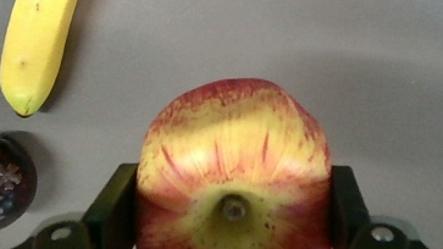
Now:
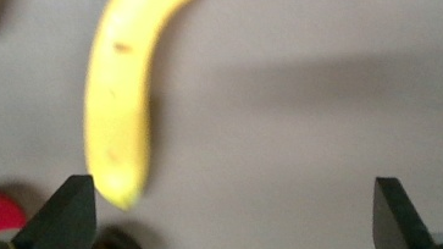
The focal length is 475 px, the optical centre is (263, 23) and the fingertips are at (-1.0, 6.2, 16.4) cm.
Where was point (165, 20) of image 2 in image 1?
out of view
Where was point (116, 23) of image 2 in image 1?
out of view
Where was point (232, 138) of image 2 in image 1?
[136, 77]
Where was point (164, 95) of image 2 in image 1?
[84, 25]
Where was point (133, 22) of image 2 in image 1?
out of view
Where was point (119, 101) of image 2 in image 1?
[42, 16]
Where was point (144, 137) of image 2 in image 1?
[57, 53]
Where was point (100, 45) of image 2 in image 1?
out of view
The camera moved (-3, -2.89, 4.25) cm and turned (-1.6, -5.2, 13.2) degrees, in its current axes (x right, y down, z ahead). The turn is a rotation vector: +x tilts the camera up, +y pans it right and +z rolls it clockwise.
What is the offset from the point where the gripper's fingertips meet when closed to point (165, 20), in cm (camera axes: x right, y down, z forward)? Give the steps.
In image 1: out of view, so can't triangulate
Depth by eye ~ 26.9 cm
Right of the camera = (x - centre x) * depth / focal length = (165 - 263) * 26.9 / 475 = -5.5 cm
Down from the camera = (y - centre y) * depth / focal length = (20 - 23) * 26.9 / 475 = -0.2 cm
From the fingertips = (right, down, depth) - fingertips = (-5.5, -0.2, 26.9) - (-1.0, 6.2, 16.4) = (-4.5, -6.4, 10.5) cm
Between the fingers? no
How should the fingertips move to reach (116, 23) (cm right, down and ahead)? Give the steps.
In image 1: out of view, so can't triangulate
Depth by eye ~ 25.9 cm
Right of the camera = (x - centre x) * depth / focal length = (116 - 263) * 25.9 / 475 = -8.0 cm
Down from the camera = (y - centre y) * depth / focal length = (23 - 23) * 25.9 / 475 = 0.0 cm
From the fingertips = (right, down, depth) - fingertips = (-8.0, 0.0, 25.9) - (-1.0, 6.2, 16.4) = (-7.0, -6.2, 9.5) cm
Between the fingers? no
